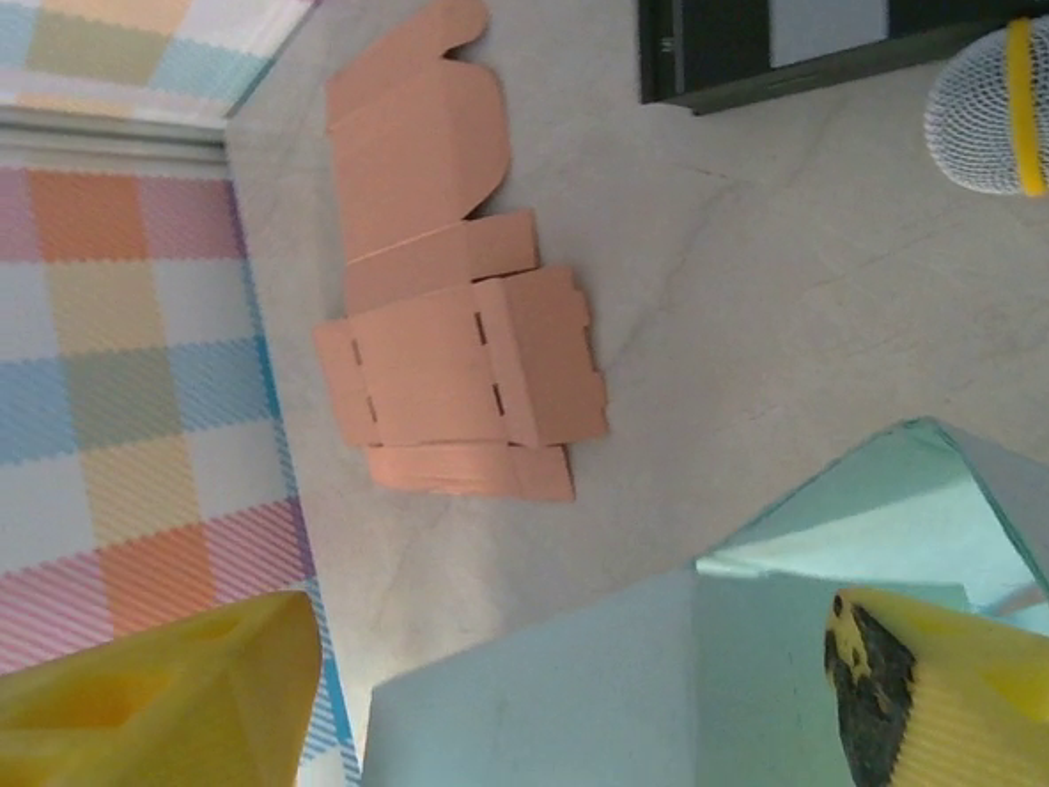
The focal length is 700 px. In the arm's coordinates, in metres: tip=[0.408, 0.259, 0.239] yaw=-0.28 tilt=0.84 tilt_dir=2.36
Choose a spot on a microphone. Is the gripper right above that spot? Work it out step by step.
Microphone: at (1030, 109)
Where the gripper would land: (995, 413)
Offset right in the image ≈ 0.017 m
Offset up in the image ≈ 0.094 m
Image right, in the arm's axes = (cos(yaw), sin(yaw)) = (cos(-0.28), sin(-0.28)) = (0.961, -0.276)
Image up, in the arm's axes = (-sin(yaw), cos(yaw)) = (0.276, 0.961)
Move = offset right × image right + offset up × image up = 0.017 × (0.961, -0.276) + 0.094 × (0.276, 0.961) = (0.042, 0.086) m
Goal = tip + move = (0.408, 0.259) + (0.042, 0.086) = (0.450, 0.345) m
Length of the move = √(0.042² + 0.086²) = 0.096 m
Lined up (within 0.02 m)? 0.096 ≥ 0.02, so no
